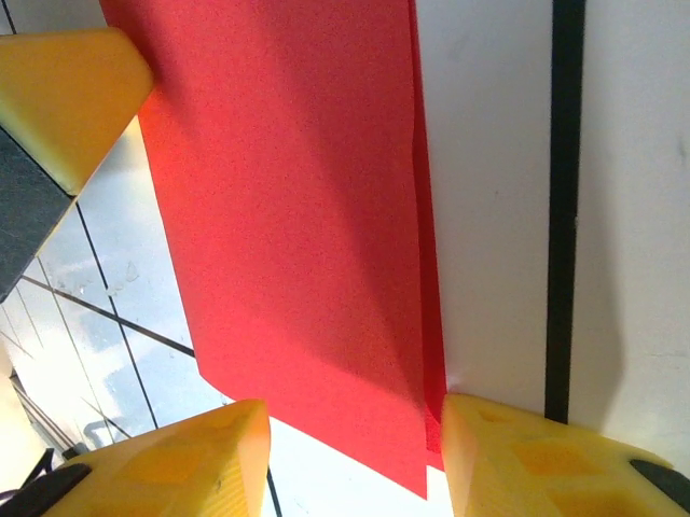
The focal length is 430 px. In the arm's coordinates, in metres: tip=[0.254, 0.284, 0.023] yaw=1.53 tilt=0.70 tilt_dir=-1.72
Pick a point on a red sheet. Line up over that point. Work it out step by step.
Red sheet: at (278, 112)
Spot straight below the gripper: (387, 390)
Offset right in the picture ≈ -0.028 m
Offset up in the picture ≈ 0.062 m
Picture right, in the arm's axes = (cos(yaw), sin(yaw)) = (cos(1.53), sin(1.53)) = (0.041, 0.999)
Picture up, in the arm's axes = (-sin(yaw), cos(yaw)) = (-0.999, 0.041)
Move = offset right × picture right + offset up × picture up = -0.028 × (0.041, 0.999) + 0.062 × (-0.999, 0.041) = (-0.063, -0.025) m
New position = tip + move = (0.254, 0.284) + (-0.063, -0.025) = (0.191, 0.259) m
Distance to move = √((-0.063)² + (-0.025)²) = 0.068 m
Lined up to begin with (within 0.02 m)? 0.068 ≥ 0.02, so no
